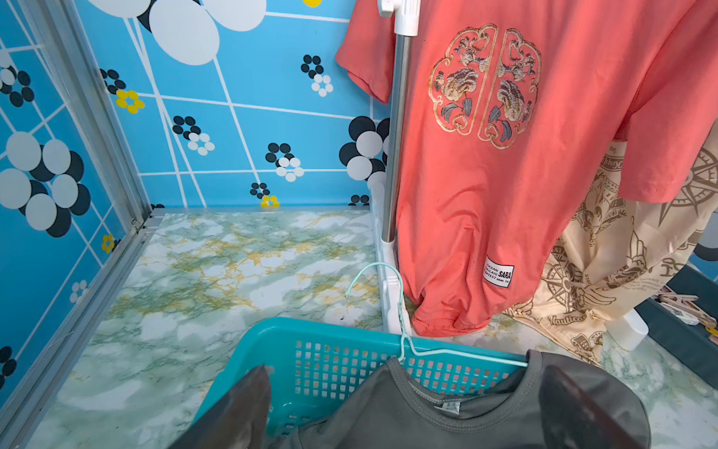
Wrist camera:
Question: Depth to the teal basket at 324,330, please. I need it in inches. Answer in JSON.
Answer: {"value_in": 13.9}

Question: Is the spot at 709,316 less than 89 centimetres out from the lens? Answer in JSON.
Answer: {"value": true}

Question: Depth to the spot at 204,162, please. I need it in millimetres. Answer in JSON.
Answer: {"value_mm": 632}

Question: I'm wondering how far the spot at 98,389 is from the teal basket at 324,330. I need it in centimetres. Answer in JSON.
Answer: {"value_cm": 27.6}

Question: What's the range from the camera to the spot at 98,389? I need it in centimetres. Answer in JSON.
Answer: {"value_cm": 41.0}

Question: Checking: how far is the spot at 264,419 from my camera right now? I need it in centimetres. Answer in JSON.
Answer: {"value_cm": 10.4}

